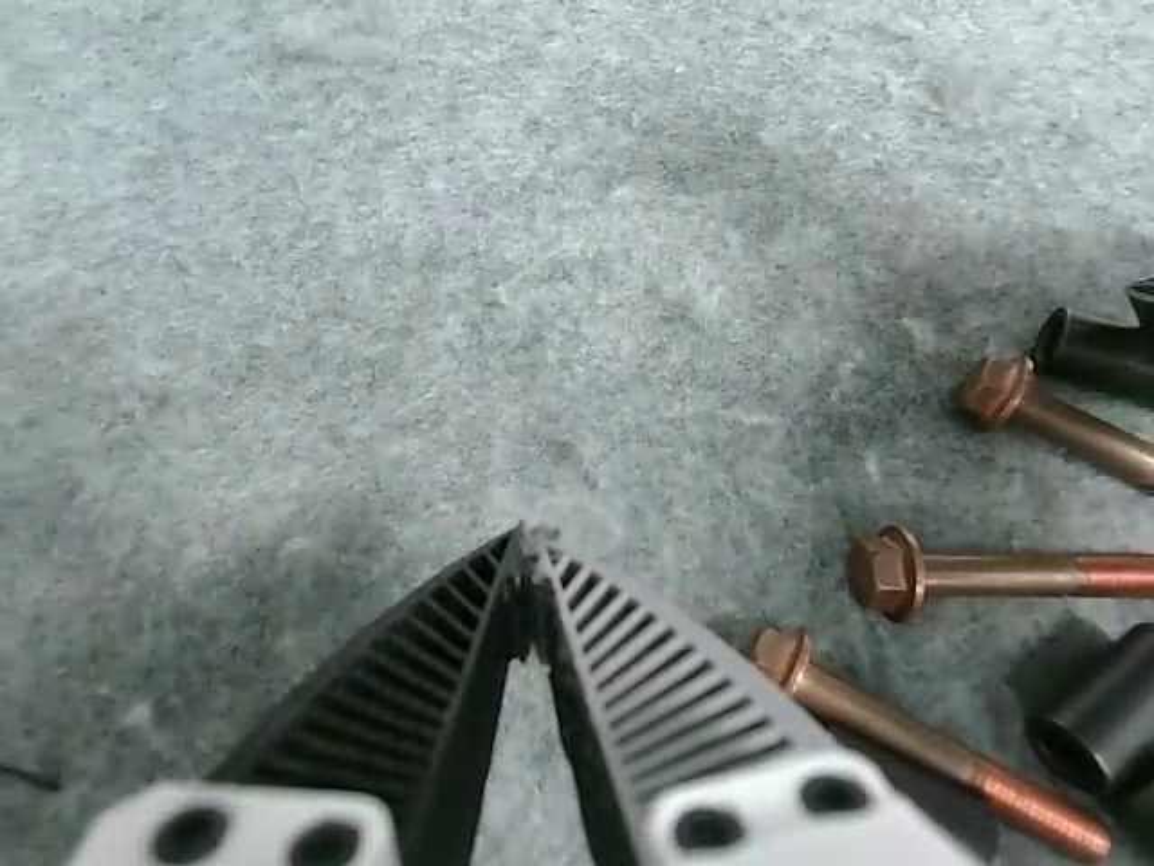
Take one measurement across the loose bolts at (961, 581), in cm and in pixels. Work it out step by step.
Physical size ≈ 5.6 cm
Endpoints: (845, 568), (1105, 597)
Size in the image = √((1105 - 845)² + (597 - 568)²) = 262 px
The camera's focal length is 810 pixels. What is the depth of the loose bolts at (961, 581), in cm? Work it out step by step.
Distance from the camera = focal length × physical size / size in the image = 810 × 5.6 / 262 = 17.3 cm
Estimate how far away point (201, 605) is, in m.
0.172
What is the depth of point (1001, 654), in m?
0.171
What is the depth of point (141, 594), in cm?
17.3
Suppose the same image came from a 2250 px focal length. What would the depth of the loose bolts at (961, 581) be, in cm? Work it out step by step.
Distance from the camera = focal length × physical size / size in the image = 2250 × 5.6 / 262 = 48.1 cm
